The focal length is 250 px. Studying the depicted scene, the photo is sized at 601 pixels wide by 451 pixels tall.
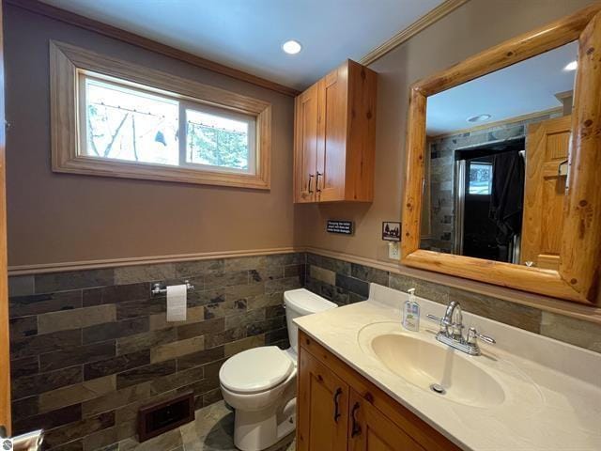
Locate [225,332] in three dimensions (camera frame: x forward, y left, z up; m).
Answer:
(1.90, 0.56, -0.81)

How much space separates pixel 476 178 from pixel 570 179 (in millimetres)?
349

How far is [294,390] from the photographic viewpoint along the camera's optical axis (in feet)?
5.49

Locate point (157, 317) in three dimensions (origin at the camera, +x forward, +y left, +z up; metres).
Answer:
(1.64, 0.94, -0.60)

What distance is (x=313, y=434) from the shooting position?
1188 millimetres

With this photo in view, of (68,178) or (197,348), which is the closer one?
(68,178)

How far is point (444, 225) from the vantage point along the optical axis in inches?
52.1

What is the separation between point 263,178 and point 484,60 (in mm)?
1490

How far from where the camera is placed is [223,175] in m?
1.86

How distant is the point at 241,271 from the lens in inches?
77.0

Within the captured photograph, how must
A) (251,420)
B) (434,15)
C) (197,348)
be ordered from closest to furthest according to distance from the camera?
(434,15)
(251,420)
(197,348)

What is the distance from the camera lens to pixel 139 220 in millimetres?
1598

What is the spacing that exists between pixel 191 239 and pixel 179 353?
0.79 meters

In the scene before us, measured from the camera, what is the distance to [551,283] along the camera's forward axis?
0.93m

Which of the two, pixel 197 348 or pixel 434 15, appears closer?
pixel 434 15

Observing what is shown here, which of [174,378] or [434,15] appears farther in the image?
[174,378]

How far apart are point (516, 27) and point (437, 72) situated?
1.06 feet

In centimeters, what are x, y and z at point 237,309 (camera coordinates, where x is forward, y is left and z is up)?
(194, 49, -65)

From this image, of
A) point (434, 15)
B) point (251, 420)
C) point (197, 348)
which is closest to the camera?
point (434, 15)

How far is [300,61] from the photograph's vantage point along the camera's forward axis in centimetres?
173

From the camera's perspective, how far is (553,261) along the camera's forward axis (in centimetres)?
95

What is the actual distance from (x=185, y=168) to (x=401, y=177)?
4.64 ft

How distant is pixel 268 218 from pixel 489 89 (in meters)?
1.58
